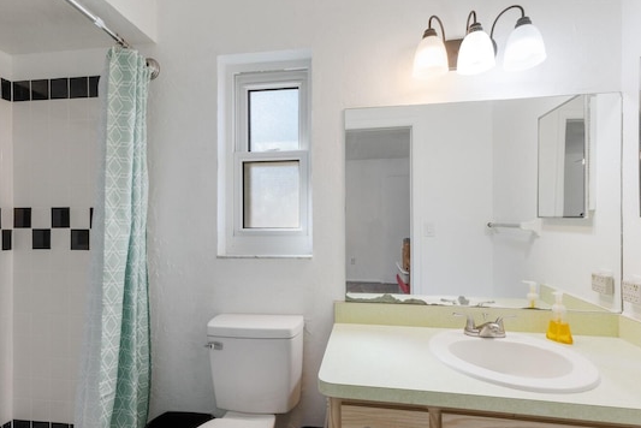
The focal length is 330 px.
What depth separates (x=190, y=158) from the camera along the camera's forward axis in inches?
60.0

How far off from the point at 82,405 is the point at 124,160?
3.07ft

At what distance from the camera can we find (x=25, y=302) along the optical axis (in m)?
1.64

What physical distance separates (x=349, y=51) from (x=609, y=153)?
1.09 metres

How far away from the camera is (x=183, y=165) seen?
1.53 meters

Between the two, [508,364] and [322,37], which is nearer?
[508,364]

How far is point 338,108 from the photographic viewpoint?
1438 millimetres

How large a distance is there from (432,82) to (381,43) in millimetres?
268

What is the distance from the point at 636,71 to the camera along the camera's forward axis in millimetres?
1210

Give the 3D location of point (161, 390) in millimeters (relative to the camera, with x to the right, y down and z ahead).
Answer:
(-741, 820, 1527)

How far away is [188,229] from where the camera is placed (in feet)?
4.99

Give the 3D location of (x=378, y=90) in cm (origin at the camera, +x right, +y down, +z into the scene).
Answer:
(24, -52, 141)

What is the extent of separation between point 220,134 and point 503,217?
4.18 feet

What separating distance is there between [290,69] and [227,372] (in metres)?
1.40

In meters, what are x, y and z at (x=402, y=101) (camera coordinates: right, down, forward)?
(0.34, -0.47, 1.39)

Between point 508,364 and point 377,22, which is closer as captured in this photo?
point 508,364

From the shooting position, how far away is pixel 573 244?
4.30 feet

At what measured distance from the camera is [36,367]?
1628 millimetres

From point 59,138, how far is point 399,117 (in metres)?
1.65

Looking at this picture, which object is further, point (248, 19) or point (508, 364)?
point (248, 19)

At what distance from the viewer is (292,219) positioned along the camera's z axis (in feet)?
5.39
